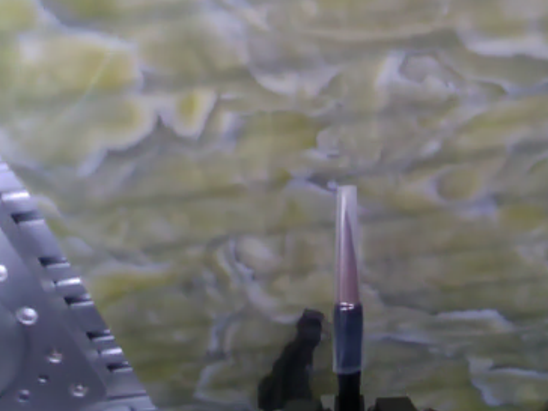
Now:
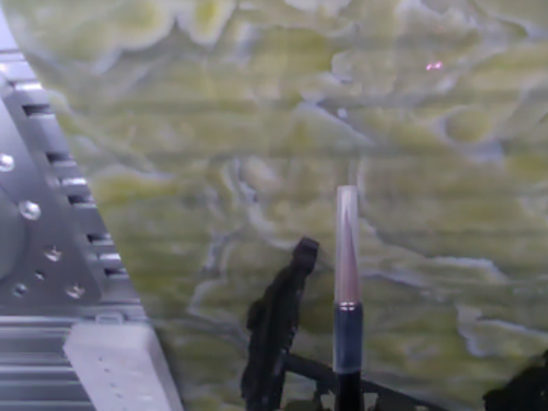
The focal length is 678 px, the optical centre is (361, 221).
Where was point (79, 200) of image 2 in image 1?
[75, 300]
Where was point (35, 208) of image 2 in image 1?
[32, 313]
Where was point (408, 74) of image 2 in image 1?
[394, 142]
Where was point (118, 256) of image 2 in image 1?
[119, 350]
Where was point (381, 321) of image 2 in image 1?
[392, 382]
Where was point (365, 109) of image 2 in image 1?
[354, 179]
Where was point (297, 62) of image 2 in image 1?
[283, 143]
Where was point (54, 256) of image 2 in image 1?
[56, 358]
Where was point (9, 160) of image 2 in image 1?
[2, 269]
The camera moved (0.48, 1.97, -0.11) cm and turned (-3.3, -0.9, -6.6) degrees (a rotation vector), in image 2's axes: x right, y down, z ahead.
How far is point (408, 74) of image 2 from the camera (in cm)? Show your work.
Match in image 1: (394, 142)
Lens distortion: small
Without the rotation = (394, 142) rotated by (3.3, 0.9, 6.6) degrees = (416, 107)
Disparity in y = 107 − 74 = 33 px
Pixels from centre = 107 − 221 = -114 px
Depth = (focal length × move down − pixels from centre × move ahead) ÷ disparity = (678 × 1.97 − (-114) × (-0.11)) ÷ 33 = (1335.66 − 12.54) ÷ 33 = 1323.12 ÷ 33 = 40.1 cm
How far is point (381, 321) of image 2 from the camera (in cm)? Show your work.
Match in image 1: (392, 382)
Lens distortion: small
Without the rotation = (392, 382) rotated by (3.3, 0.9, 6.6) degrees = (386, 344)
Disparity in y = 344 − 321 = 23 px
Pixels from centre = 344 − 221 = 123 px
Depth = (focal length × move down − pixels from centre × move ahead) ÷ disparity = (678 × 1.97 − 123 × (-0.11)) ÷ 23 = (1335.66 − (-13.53)) ÷ 23 = 1349.19 ÷ 23 = 58.7 cm
